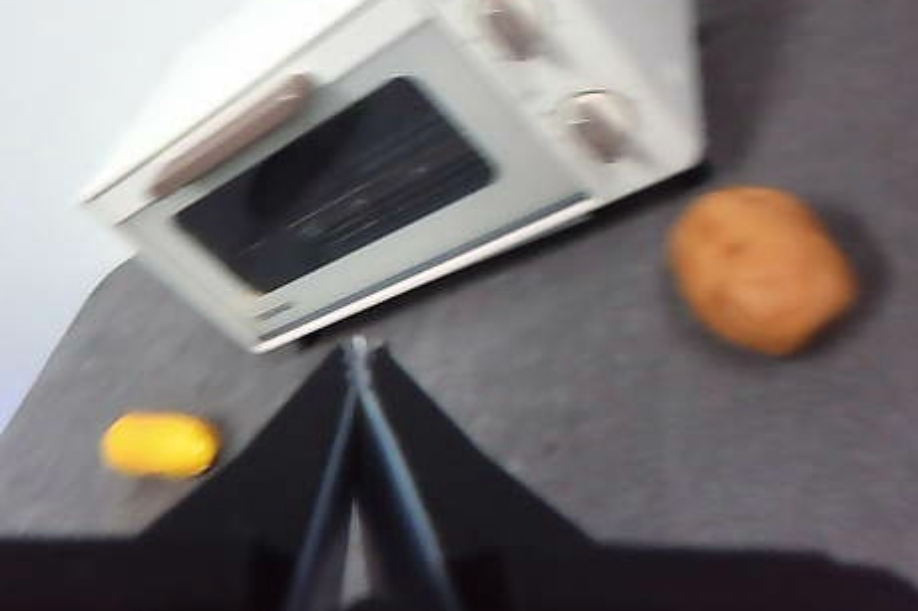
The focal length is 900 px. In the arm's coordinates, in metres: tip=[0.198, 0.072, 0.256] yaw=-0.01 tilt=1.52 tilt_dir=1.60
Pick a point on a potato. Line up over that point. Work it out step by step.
Potato: at (763, 269)
Where the gripper would land: below the image
Offset right in the image ~ 0.067 m
Offset up in the image ~ 0.208 m
Image right, in the arm's axes = (cos(yaw), sin(yaw)) = (cos(-0.01), sin(-0.01)) = (1.000, -0.010)
Image up, in the arm's axes = (-sin(yaw), cos(yaw)) = (0.010, 1.000)
Move = offset right * image right + offset up * image up = 0.067 * (1.000, -0.010) + 0.208 * (0.010, 1.000) = (0.069, 0.207) m
Goal = tip + move = (0.198, 0.072) + (0.069, 0.207) = (0.267, 0.279) m
Length of the move = sqrt(0.069**2 + 0.207**2) = 0.218 m
Lined up already (within 0.02 m)? 0.218 >= 0.02, so no
